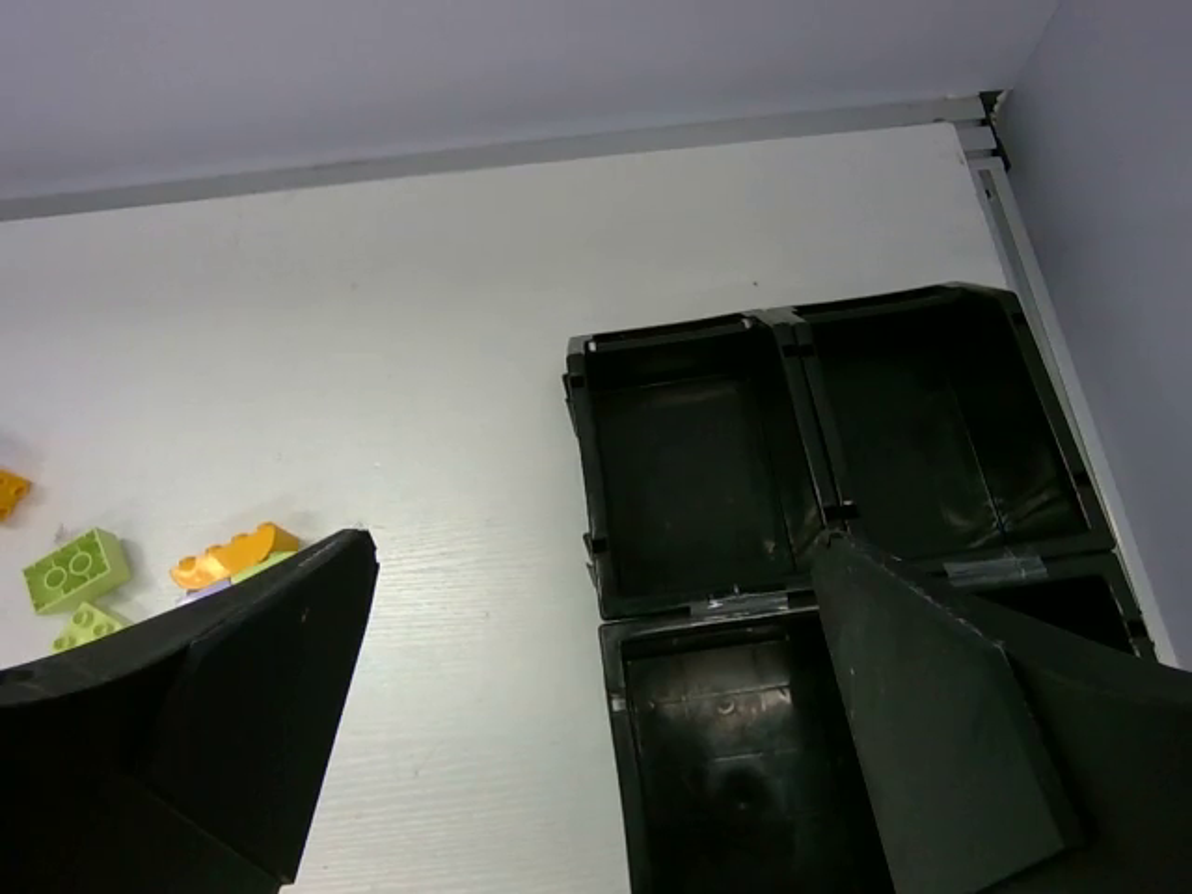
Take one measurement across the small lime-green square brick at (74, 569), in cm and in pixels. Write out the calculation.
Real span ≈ 3.5 cm
Edges: (63, 548), (89, 599)
Apparent span = sqrt((89 - 63)^2 + (599 - 548)^2) = 57 px
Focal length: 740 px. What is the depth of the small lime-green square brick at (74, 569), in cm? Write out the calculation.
Depth = focal length * real span / apparent span = 740 * 3.5 / 57 = 45.4 cm
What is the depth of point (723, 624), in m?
0.334
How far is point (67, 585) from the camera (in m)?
0.422
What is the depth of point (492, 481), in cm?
45.0
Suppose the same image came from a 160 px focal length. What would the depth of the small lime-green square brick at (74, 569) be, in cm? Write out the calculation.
Depth = focal length * real span / apparent span = 160 * 3.5 / 57 = 9.8 cm
